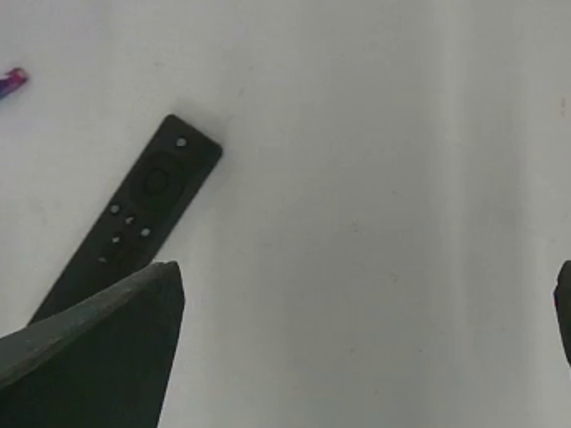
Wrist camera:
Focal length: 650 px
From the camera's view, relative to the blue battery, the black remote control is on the right.
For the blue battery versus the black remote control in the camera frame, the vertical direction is up.
